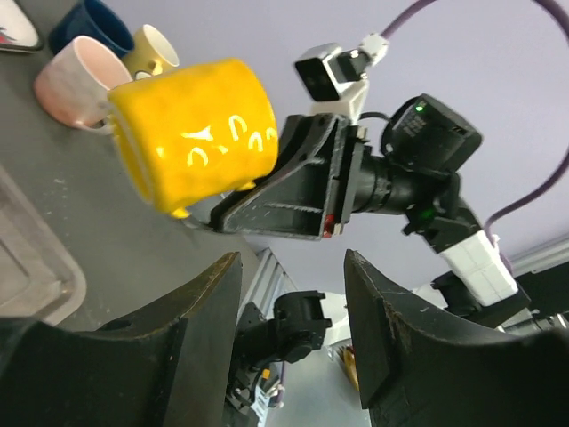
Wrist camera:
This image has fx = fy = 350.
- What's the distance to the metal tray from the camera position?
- 13.2 in.
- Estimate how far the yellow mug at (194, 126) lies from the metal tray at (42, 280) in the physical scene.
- 10.2 in.
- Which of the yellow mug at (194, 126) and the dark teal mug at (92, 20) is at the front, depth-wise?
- The yellow mug.
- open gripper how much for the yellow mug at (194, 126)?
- 3.9 in.
